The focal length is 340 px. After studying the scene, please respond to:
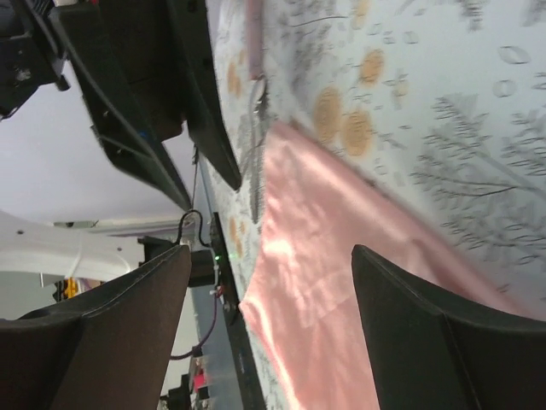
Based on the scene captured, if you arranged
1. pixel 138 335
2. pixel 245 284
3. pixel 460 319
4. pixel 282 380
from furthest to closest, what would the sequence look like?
1. pixel 245 284
2. pixel 282 380
3. pixel 138 335
4. pixel 460 319

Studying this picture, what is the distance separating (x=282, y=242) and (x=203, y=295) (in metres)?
0.586

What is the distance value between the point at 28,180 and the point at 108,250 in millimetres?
389

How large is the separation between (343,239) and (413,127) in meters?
0.090

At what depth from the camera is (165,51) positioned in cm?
21.4

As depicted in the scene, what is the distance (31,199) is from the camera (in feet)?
2.473

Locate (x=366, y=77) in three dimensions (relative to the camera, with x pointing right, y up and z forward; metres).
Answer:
(0.055, 0.077, 0.196)

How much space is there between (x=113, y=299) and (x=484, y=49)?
155 millimetres

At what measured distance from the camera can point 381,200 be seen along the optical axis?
190 millimetres

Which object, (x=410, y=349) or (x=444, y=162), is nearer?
(x=410, y=349)

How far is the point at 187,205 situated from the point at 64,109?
0.558 metres

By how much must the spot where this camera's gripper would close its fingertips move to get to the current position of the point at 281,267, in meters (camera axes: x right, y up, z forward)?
(0.010, -0.037, 0.172)

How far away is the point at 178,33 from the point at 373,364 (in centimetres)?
20.0

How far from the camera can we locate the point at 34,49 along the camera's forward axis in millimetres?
235

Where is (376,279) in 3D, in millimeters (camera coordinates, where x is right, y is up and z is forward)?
(35, -24, 114)

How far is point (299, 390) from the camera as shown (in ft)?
0.994

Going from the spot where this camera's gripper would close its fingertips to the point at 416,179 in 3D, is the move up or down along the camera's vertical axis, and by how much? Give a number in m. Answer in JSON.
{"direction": "up", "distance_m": 0.033}

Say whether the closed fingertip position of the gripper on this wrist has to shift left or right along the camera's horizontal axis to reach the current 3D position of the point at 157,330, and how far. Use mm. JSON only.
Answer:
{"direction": "left", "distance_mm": 36}

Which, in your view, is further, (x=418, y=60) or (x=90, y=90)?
(x=90, y=90)

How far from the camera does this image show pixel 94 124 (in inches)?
8.34

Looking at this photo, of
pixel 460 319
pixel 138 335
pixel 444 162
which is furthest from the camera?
pixel 444 162

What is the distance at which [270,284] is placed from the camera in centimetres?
35.3

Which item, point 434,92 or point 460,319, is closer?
point 460,319

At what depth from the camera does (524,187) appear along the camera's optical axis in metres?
0.118

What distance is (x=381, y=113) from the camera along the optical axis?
0.608ft

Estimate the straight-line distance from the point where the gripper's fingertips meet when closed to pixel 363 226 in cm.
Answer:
8.1

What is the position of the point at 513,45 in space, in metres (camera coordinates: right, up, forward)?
(0.086, 0.058, 0.119)
